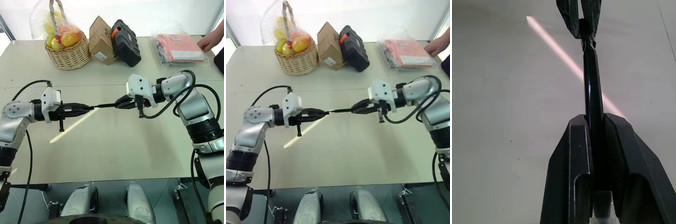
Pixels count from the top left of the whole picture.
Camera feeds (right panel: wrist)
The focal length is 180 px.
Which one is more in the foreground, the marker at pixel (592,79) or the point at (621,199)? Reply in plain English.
That's the point at (621,199).
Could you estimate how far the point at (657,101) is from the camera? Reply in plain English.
It's roughly 27.0 cm from the lens.
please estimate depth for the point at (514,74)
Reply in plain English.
Its depth is about 23.8 cm.
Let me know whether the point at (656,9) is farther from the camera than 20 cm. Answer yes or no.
Yes.
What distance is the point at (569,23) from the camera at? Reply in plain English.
About 12.4 cm.
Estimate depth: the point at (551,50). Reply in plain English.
It's about 27.1 cm away.
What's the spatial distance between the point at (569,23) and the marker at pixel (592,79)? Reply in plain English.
That's roughly 4.9 cm.
